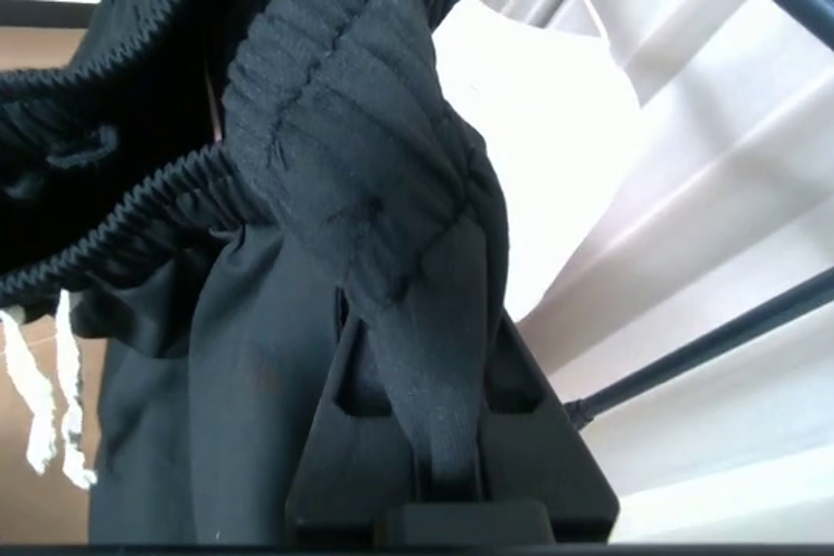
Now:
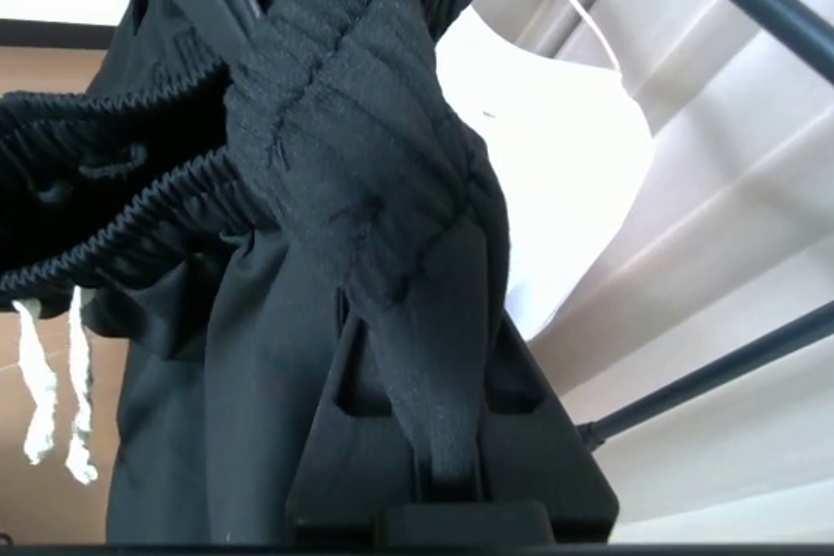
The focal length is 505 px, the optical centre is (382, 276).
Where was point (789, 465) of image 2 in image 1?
[778, 436]
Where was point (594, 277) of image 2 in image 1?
[586, 251]
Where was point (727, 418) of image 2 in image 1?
[717, 391]
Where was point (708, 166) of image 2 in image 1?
[699, 137]
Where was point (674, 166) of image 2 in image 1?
[665, 138]
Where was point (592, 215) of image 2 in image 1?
[582, 188]
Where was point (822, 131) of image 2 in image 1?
[815, 98]
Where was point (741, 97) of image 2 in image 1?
[733, 64]
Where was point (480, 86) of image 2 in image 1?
[466, 55]
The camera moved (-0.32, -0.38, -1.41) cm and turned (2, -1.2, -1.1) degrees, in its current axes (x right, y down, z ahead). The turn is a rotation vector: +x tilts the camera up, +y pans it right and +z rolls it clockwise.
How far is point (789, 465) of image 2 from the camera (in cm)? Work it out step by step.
Match in image 1: (778, 436)
Lens distortion: small
Corrected for the turn = (778, 436) rotated by (-2, 1.2, 1.1) degrees = (797, 466)
Shift in x = 797 − 789 = 8 px, too small to triangulate
Depth ≈ 62.8 cm
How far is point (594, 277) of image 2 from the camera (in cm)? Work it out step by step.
Match in image 1: (586, 251)
Lens distortion: small
Corrected for the turn = (586, 251) rotated by (-2, 1.2, 1.1) degrees = (598, 273)
Shift in x = 598 − 594 = 4 px, too small to triangulate
Depth ≈ 80.9 cm
